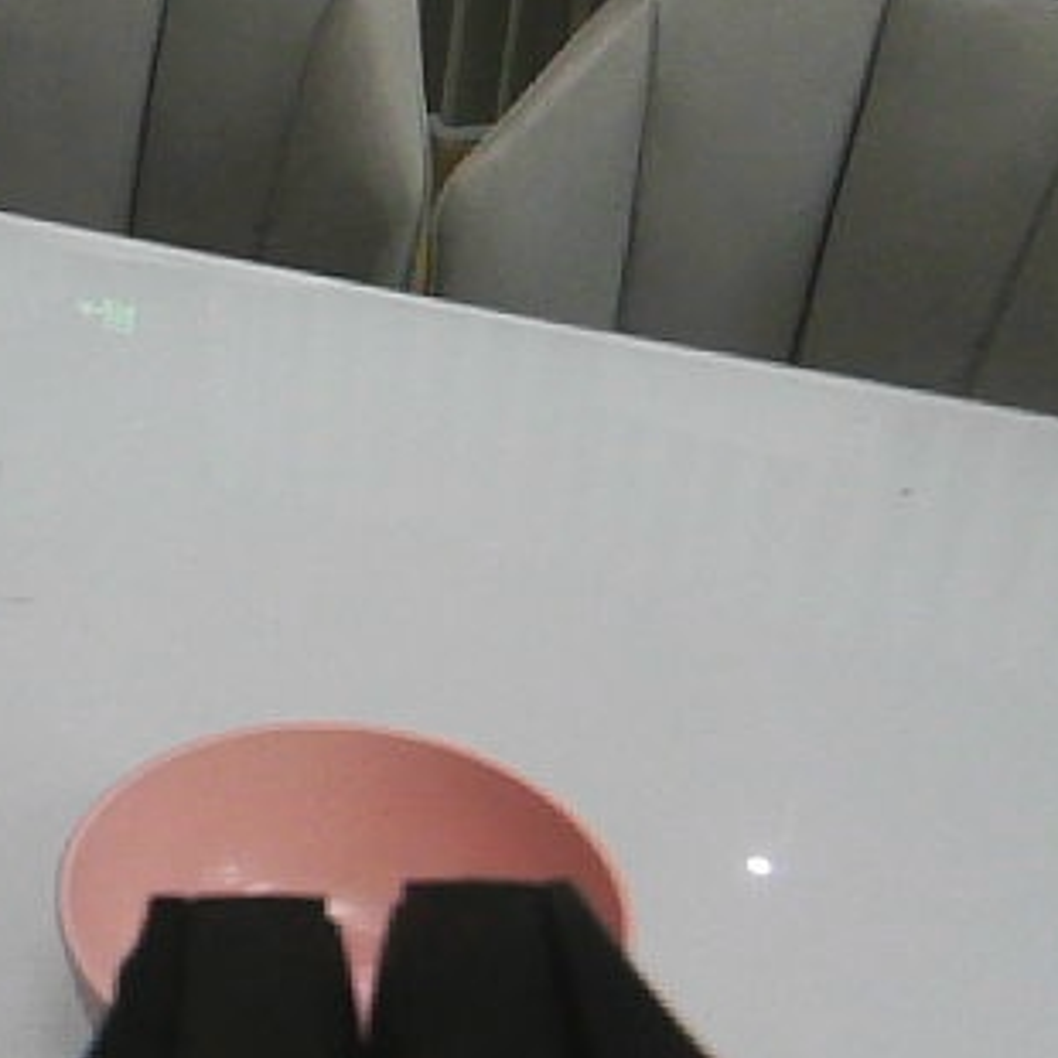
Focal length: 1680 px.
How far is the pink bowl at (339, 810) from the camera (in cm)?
40.9
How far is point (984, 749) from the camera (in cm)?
57.7
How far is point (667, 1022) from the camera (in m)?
0.095
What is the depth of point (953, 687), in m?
0.609
